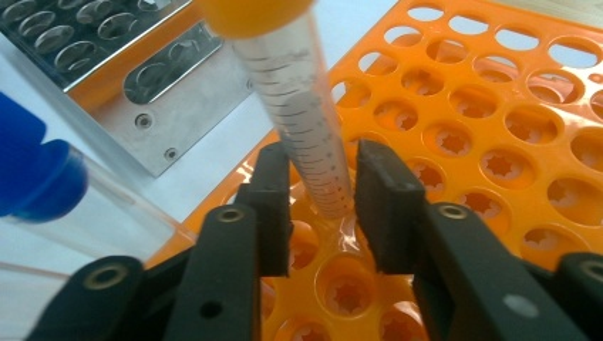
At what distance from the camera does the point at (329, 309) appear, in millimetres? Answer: 94 mm
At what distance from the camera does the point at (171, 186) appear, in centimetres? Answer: 18.5 cm
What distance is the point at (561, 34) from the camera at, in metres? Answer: 0.136 m
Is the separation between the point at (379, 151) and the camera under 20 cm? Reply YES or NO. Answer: YES
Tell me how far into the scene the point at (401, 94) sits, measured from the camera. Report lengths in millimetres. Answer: 131 mm
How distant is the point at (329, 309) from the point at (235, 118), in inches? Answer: 5.7 in
